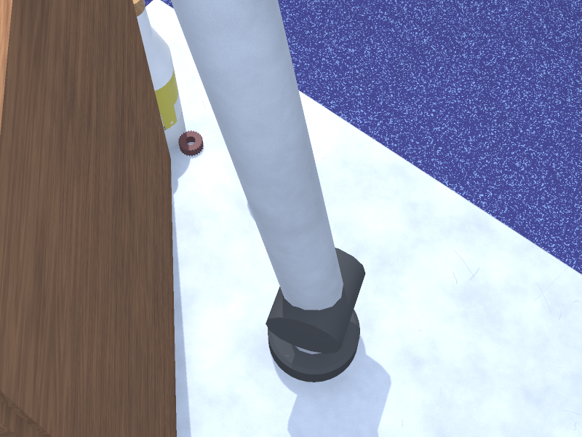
<question>which of the gear @ 190,138 and point 455,164 does the camera see from farther away</question>
<answer>Point 455,164</answer>
<question>Let me check the distance from the gear @ 190,138 to point 285,18. (in centimeters)</question>
<answer>118.0 centimeters</answer>
<question>Report the depth value at point 572,309. (in centimeters)</question>
<answer>88.8 centimeters</answer>
<question>Of the two, point 4,331 and point 300,317, which is closest to the camera?</question>
<answer>Point 4,331</answer>
<question>What distance is point 185,60 from the camera at in centimeters?</question>
<answer>103.9 centimeters</answer>
